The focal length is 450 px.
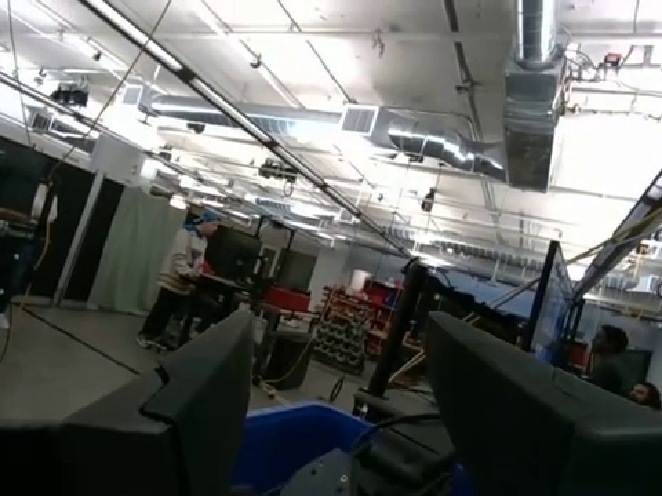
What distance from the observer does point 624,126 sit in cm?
319.7

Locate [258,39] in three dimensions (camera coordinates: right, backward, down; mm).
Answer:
(-621, -3763, -1777)

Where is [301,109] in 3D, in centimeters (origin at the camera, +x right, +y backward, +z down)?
(-30.5, -447.9, -139.0)

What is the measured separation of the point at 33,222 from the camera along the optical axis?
115.28 inches

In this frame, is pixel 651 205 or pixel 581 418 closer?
pixel 581 418

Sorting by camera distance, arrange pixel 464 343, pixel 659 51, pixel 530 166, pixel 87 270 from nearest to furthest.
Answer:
1. pixel 464 343
2. pixel 659 51
3. pixel 530 166
4. pixel 87 270

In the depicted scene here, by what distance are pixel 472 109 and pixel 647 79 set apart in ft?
4.256

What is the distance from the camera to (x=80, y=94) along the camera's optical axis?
521.4cm

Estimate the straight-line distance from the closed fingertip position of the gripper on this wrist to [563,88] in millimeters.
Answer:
3263

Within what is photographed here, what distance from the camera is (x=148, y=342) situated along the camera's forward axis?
4.785 meters

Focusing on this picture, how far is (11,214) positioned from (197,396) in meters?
3.560

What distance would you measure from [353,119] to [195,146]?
9.017 feet

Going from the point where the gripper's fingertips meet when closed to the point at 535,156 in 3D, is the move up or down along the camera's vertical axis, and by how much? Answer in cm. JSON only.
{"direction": "up", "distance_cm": 74.3}

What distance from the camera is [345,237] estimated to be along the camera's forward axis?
622.2 centimetres

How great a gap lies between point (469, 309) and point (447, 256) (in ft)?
15.411

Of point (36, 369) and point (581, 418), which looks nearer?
point (581, 418)

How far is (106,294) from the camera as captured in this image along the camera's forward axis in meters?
5.594

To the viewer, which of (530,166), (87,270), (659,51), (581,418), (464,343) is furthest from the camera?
(87,270)

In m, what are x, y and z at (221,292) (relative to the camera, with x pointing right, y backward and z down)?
(-1.223, -4.885, 0.498)

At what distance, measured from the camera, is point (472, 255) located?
585.9 centimetres

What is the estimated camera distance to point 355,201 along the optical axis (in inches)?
241.59

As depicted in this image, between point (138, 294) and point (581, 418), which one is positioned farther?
point (138, 294)

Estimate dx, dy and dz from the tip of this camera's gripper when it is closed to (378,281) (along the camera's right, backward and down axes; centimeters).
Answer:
(62.5, -596.2, 43.6)

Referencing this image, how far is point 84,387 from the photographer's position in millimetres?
3233

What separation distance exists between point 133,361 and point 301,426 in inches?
158.49

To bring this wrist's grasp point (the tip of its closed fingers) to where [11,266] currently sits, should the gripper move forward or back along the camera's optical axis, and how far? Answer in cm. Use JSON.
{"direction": "forward", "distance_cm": 272.2}

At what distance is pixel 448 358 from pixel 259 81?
4.669 meters
